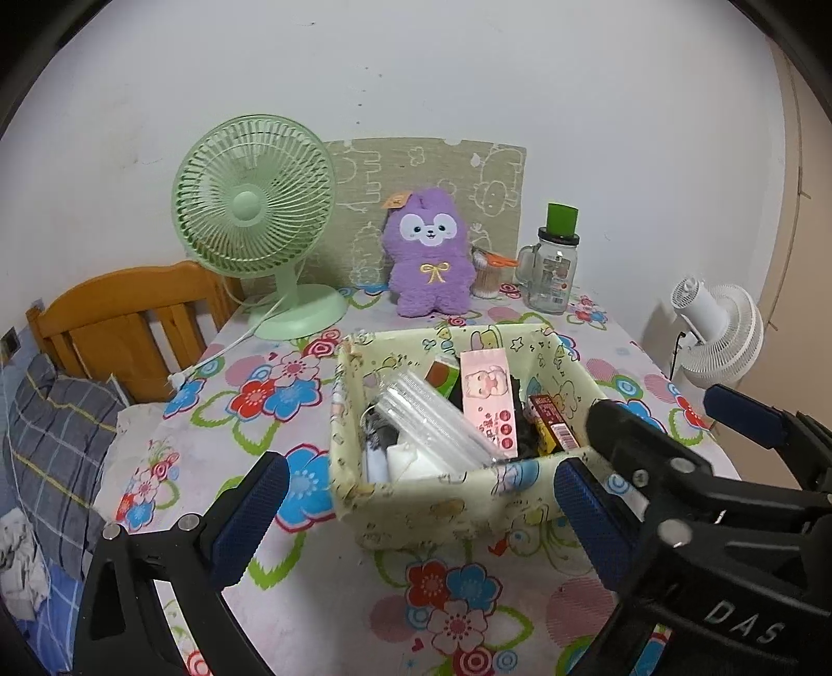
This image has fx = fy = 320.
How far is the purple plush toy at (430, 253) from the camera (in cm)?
51.5
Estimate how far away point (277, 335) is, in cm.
45.0
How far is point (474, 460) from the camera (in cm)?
21.0
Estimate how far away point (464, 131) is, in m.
0.451
